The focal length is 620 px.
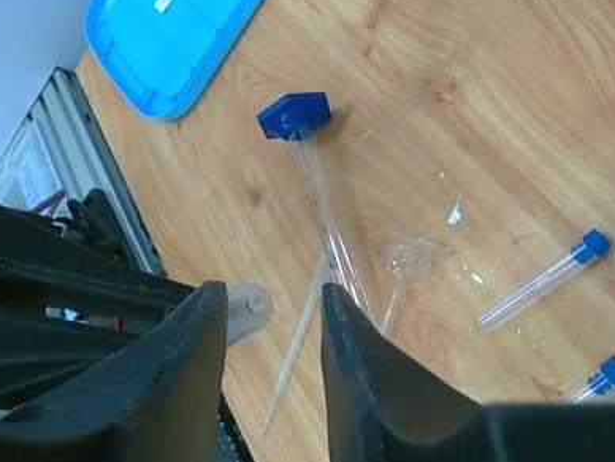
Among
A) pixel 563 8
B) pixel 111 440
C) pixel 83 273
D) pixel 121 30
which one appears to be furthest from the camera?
pixel 121 30

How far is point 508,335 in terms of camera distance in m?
0.35

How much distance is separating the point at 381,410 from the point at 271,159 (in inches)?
16.67

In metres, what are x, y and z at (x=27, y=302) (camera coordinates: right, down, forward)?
(-0.089, 0.023, 0.195)

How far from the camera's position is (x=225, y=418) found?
1.562 feet

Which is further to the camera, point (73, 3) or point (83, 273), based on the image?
point (73, 3)

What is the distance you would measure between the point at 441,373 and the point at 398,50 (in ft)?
0.72

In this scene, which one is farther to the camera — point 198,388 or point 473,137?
point 473,137

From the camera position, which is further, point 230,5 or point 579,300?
point 230,5

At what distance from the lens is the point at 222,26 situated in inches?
21.23

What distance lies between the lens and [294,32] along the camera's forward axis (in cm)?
49.8

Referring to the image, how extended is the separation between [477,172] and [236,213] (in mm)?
206

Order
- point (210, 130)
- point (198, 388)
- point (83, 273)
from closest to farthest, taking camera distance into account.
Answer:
point (198, 388), point (83, 273), point (210, 130)

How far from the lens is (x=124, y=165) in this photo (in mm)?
618

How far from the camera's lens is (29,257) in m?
0.18

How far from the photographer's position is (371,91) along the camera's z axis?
437mm

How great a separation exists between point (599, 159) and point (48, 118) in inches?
24.67

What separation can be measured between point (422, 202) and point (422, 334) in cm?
8.3

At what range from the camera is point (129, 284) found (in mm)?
190

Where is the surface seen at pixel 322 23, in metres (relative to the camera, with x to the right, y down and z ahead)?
(0.012, -0.163, 0.479)

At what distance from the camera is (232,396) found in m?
0.47

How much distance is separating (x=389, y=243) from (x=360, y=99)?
4.34 inches

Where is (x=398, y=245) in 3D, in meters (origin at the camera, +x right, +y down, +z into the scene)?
(0.059, 0.009, 0.403)
